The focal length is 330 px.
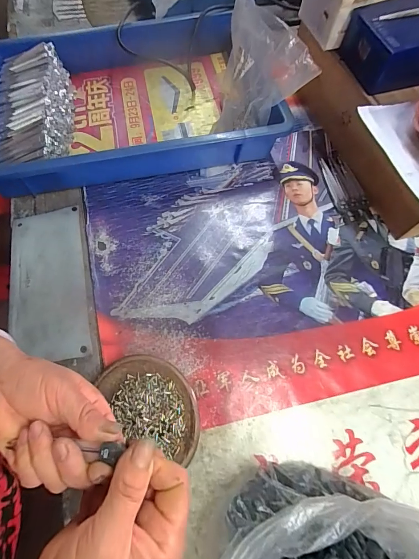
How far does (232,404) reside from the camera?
1.257 feet

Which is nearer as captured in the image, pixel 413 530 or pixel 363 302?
pixel 413 530

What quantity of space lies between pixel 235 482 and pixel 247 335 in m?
0.138

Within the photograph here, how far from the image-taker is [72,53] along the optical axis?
46.7 cm

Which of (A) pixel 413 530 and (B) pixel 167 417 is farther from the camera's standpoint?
(B) pixel 167 417

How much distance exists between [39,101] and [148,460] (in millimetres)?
442

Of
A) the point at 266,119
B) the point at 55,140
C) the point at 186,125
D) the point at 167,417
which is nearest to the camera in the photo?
the point at 167,417

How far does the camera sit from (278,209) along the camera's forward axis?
0.461m

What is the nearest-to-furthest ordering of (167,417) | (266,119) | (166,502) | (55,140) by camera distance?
(166,502) → (167,417) → (55,140) → (266,119)

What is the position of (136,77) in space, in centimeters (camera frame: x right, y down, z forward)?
(-12.8, -35.8, 51.3)

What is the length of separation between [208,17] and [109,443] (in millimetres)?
605

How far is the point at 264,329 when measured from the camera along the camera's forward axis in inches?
16.21

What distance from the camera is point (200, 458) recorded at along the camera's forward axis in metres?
0.363

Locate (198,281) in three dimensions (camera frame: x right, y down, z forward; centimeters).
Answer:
(-1.9, -0.3, 42.1)

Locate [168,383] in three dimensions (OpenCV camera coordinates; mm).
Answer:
(-48, 104, 370)

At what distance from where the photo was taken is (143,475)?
0.232 meters

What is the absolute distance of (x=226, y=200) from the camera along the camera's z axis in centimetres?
46.5

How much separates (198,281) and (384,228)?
0.253 m

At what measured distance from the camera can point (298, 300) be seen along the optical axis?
16.78 inches

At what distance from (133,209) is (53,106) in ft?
0.622

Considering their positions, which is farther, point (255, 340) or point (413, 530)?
point (255, 340)

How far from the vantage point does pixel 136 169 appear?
428 millimetres

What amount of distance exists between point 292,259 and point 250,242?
55 millimetres
